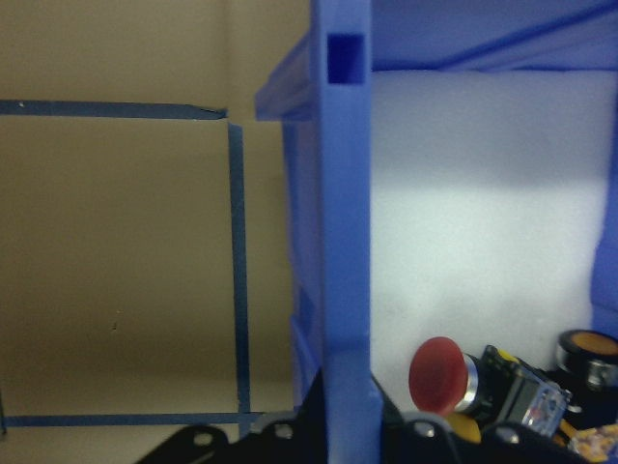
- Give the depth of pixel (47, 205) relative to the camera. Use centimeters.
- 31.7 cm
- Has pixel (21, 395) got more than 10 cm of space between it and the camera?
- yes
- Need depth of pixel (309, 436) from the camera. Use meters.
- 0.108 m
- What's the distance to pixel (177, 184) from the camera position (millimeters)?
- 315 mm
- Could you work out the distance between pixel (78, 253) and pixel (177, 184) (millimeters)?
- 91 mm
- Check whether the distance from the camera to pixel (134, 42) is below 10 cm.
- no
